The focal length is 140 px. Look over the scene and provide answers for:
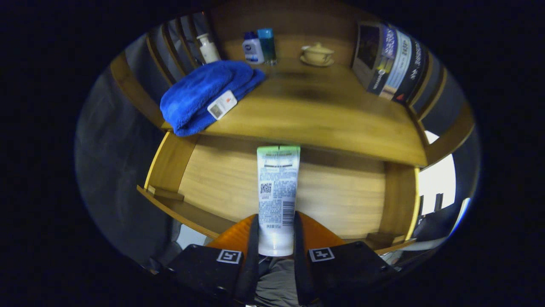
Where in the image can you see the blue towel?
[200,93]

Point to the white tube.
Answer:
(277, 191)

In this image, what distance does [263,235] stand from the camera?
115 mm

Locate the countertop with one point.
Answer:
[323,115]

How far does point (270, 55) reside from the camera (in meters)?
0.303

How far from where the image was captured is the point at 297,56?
356 mm

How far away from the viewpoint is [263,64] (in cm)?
32.4

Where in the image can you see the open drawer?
[170, 162]

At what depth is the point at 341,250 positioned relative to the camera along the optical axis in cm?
6.1

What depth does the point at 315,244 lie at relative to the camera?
0.078 metres
